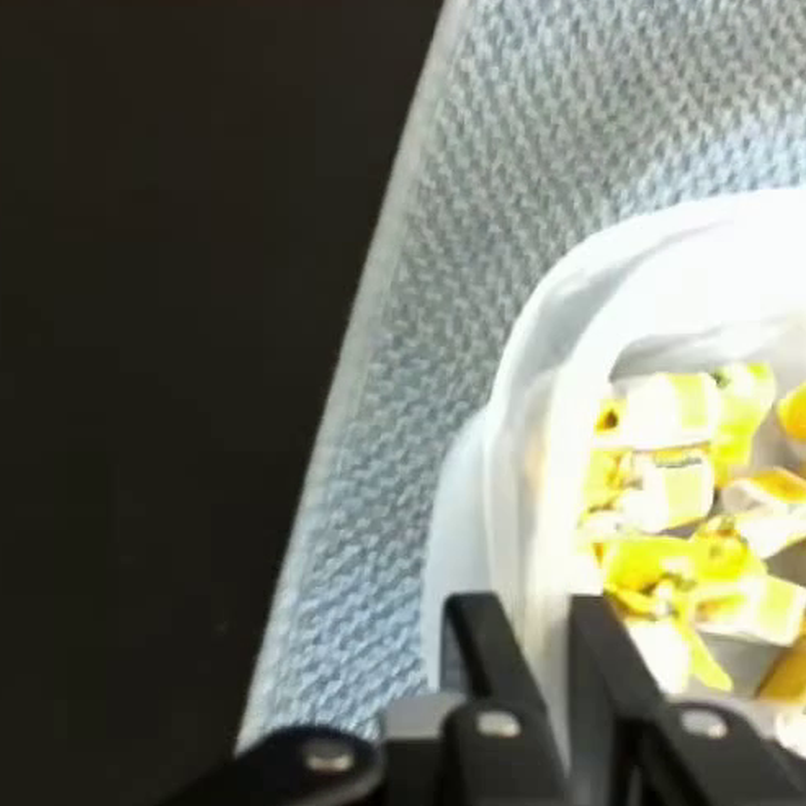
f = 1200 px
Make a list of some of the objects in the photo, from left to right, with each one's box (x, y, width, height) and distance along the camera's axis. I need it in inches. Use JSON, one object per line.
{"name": "yellow food piece", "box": [598, 536, 95, 79], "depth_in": 8.6}
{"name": "yellow food piece", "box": [625, 590, 109, 102], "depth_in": 8.6}
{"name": "yellow food piece", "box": [643, 451, 73, 80], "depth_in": 8.5}
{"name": "yellow food piece", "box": [688, 517, 79, 76], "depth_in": 8.6}

